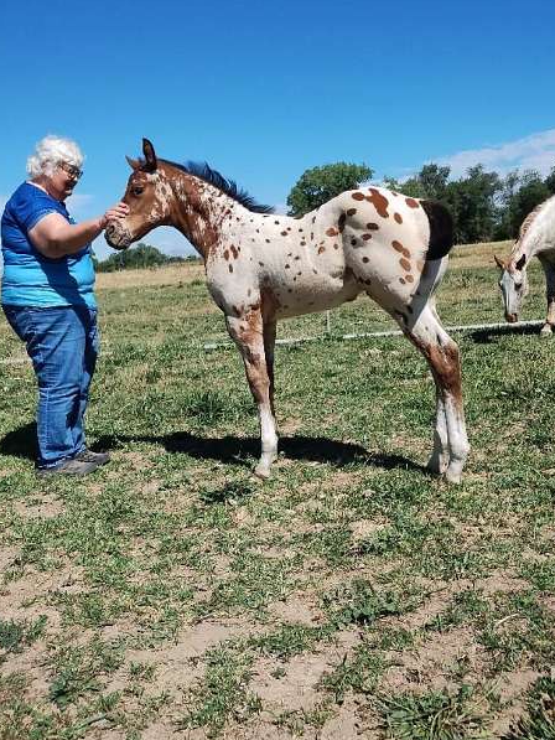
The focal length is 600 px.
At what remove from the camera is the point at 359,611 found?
3050mm

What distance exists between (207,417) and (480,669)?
15.0 feet

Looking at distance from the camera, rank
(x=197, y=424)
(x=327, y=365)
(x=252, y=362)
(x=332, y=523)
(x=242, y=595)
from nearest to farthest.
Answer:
(x=242, y=595) → (x=332, y=523) → (x=252, y=362) → (x=197, y=424) → (x=327, y=365)

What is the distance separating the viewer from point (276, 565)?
359 centimetres

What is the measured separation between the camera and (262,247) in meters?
4.77

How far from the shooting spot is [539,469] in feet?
15.1

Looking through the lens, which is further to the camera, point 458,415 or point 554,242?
point 554,242

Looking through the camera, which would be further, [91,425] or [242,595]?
[91,425]

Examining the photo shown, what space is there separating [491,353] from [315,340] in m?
3.25

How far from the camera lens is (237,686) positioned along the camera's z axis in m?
2.64

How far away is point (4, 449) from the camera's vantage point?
618 centimetres

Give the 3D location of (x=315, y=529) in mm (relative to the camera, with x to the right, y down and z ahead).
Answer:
(250, 1053, 4016)

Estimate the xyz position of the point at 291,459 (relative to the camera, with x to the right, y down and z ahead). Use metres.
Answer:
(0.13, 0.78, 5.31)

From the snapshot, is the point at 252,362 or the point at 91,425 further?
the point at 91,425

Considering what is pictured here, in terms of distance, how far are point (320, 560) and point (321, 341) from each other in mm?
7224

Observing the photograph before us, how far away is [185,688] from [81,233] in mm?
3512

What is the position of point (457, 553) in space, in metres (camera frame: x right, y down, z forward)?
(1.05, 1.06, 3.53)

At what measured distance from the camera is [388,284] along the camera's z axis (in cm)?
432

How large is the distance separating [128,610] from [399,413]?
3.69 meters

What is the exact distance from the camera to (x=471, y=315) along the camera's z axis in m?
12.6

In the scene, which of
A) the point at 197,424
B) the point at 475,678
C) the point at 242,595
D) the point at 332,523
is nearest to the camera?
the point at 475,678

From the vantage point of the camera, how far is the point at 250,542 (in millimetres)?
3914

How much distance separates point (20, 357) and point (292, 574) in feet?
31.9
